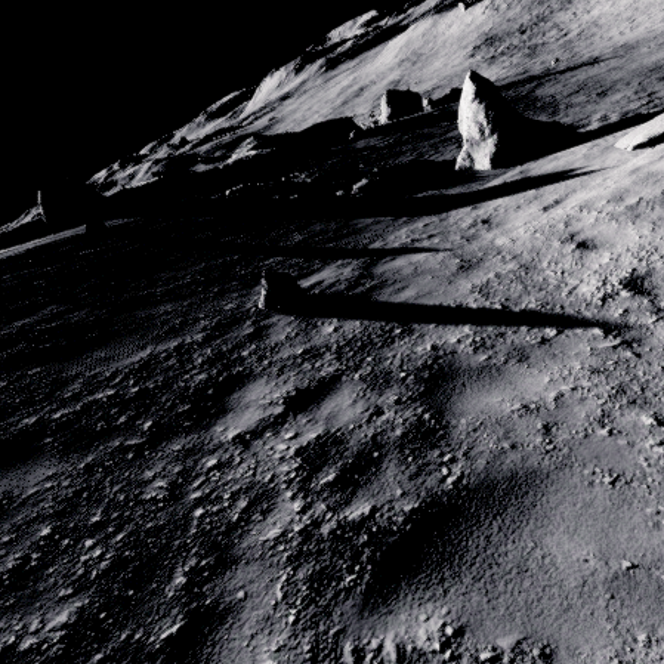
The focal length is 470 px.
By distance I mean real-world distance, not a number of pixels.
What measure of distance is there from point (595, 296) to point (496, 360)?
4.85 feet

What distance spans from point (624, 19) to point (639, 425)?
71688 millimetres

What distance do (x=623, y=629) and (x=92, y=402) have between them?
487cm

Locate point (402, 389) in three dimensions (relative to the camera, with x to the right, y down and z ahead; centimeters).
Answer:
(60, 51, 421)

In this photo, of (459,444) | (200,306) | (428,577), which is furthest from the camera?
(200,306)

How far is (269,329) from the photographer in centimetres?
619

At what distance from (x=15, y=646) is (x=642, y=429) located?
3.96 metres

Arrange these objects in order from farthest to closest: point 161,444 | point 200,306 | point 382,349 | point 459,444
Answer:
point 200,306 → point 382,349 → point 161,444 → point 459,444

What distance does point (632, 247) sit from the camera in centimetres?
553

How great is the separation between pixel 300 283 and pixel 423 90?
84494mm

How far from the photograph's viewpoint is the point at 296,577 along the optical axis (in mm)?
2636

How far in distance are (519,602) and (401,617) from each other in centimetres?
55

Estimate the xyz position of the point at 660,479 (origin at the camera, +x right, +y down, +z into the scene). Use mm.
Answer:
(1803, 825, 2782)

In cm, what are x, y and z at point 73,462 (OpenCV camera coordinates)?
(-233, 117, 402)

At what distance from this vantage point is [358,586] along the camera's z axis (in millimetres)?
2512

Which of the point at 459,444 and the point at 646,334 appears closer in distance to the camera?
the point at 459,444

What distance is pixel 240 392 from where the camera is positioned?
476cm

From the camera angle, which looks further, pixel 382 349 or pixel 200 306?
pixel 200 306

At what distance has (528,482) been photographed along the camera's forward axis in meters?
2.95

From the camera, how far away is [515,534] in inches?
103

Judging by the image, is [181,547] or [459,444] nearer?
[181,547]

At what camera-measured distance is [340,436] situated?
3.76 metres

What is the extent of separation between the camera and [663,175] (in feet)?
22.6
